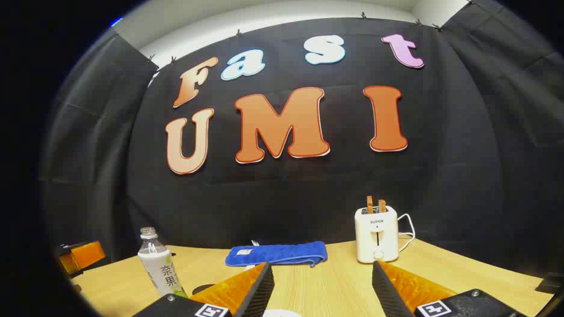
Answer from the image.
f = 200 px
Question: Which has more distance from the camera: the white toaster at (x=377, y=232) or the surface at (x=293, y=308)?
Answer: the white toaster at (x=377, y=232)

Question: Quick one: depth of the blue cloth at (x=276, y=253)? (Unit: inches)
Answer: 21.5 in

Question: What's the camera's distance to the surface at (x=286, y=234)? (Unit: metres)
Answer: 0.699 m

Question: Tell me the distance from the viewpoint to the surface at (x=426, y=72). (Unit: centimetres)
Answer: 62.9 cm

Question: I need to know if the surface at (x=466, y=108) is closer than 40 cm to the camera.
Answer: nope

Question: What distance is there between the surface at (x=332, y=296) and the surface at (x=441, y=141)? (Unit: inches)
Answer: 30.3 in

